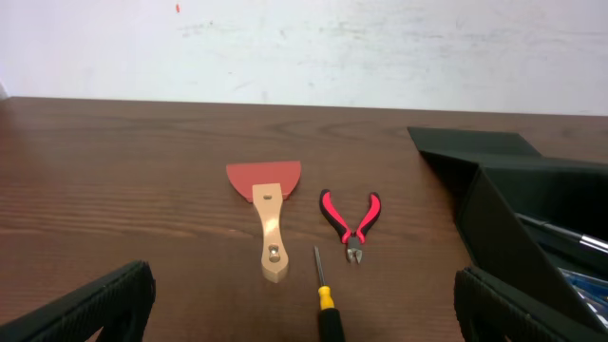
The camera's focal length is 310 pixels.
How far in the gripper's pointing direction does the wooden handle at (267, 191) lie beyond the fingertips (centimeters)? 24.8 centimeters
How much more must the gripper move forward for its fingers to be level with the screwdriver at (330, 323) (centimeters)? 9.2 centimeters
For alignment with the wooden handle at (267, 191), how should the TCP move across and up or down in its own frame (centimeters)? left 4.6 centimeters and down 11.0 centimeters
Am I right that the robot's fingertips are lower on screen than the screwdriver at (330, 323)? no
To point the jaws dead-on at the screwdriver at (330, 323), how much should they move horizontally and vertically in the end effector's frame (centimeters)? right 1.9 centimeters and down 13.9 centimeters
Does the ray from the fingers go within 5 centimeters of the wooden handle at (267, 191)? no
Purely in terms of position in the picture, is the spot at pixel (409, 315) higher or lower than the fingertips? lower
